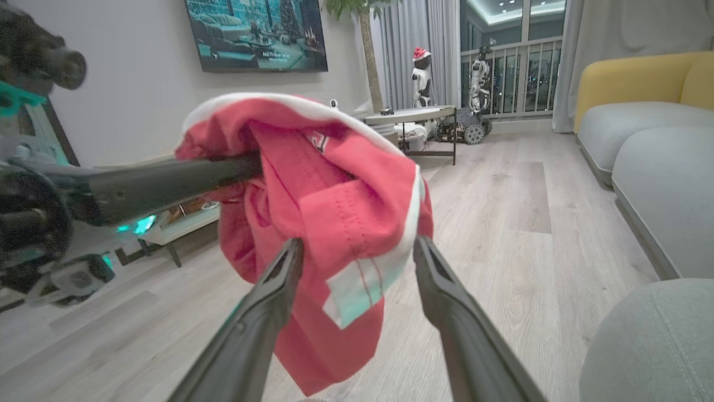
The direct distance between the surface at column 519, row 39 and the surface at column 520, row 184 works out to 2.5 m.
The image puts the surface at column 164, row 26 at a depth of 1.5 m.
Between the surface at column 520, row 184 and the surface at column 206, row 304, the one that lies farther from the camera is the surface at column 520, row 184.
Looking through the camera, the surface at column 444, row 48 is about 3.3 m away.
